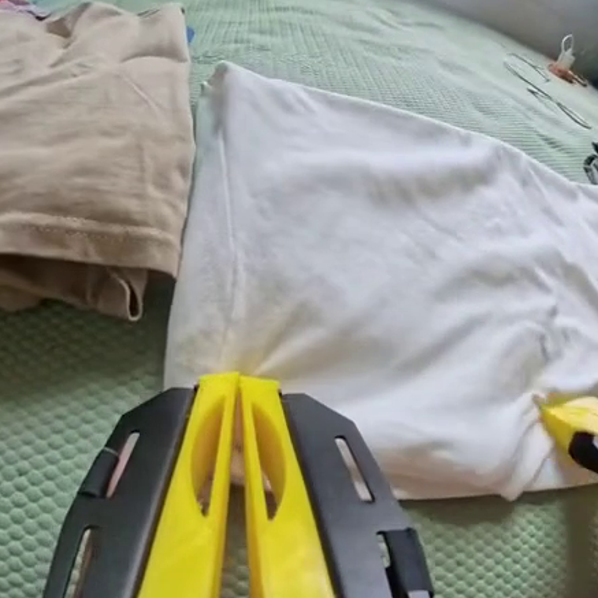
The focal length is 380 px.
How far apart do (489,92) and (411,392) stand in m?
0.632

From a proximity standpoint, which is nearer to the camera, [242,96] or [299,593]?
[299,593]

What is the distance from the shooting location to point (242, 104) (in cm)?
29.1

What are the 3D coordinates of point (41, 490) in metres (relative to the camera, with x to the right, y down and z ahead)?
(-0.127, 0.089, 0.145)

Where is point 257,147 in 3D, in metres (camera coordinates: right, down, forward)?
(-0.027, -0.113, 0.280)

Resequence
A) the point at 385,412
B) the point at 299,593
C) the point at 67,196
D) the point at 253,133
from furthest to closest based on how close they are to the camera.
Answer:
the point at 253,133 > the point at 385,412 > the point at 67,196 > the point at 299,593

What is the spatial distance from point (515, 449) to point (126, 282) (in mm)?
249

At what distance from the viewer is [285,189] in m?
0.266

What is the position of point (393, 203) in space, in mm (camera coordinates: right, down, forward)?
(72, -74, 294)

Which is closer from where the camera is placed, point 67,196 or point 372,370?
point 67,196

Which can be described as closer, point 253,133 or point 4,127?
point 4,127

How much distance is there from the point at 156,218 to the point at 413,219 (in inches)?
7.44

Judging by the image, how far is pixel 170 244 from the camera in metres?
0.195

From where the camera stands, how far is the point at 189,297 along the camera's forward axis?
0.674ft

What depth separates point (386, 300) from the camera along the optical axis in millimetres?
245

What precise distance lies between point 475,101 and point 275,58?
11.90 inches

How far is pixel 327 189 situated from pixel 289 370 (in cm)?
13.9

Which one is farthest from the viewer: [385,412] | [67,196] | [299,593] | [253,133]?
[253,133]

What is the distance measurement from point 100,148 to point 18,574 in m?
0.227

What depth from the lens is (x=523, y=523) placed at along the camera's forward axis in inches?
7.75

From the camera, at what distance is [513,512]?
7.86 inches

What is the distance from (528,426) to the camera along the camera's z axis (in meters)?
0.224

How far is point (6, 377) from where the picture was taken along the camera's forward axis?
6.75 inches
